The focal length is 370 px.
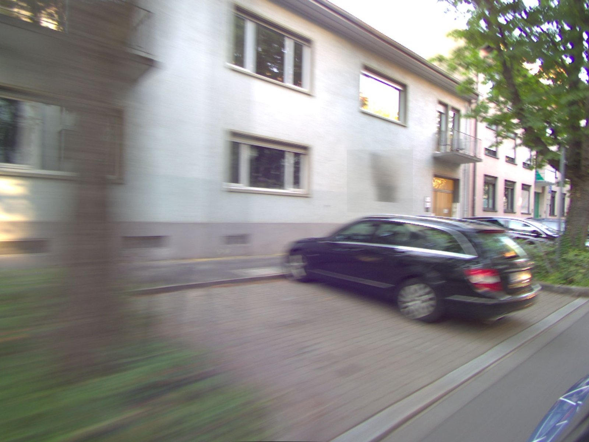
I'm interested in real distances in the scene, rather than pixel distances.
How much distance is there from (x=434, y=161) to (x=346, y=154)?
612 cm

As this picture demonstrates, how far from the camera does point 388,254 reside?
18.6 feet

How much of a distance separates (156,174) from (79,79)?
664 centimetres

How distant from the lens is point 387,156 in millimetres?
14287

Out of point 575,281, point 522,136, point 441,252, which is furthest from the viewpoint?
point 522,136

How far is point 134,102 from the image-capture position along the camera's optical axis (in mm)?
2197

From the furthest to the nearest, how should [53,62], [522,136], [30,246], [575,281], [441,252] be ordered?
[522,136]
[575,281]
[30,246]
[441,252]
[53,62]

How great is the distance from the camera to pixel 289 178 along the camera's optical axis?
11171mm

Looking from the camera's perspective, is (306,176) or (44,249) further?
(306,176)

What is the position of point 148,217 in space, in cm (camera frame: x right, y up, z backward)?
(-327, 6, -807)

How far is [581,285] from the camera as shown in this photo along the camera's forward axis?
25.2ft

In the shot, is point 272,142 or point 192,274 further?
point 272,142

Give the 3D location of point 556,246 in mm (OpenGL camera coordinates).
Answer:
(6659, -632, -9614)

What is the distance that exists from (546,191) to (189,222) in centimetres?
2920

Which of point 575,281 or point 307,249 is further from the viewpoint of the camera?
point 575,281

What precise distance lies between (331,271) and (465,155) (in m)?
13.2

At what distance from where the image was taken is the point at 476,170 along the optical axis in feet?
63.6

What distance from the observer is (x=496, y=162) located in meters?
21.4

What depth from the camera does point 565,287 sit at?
769 centimetres

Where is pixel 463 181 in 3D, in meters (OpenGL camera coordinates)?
(8.54, 1.94, -18.85)

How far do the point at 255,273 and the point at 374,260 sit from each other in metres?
2.60

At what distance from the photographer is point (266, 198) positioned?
10.3m

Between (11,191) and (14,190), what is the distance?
53 millimetres
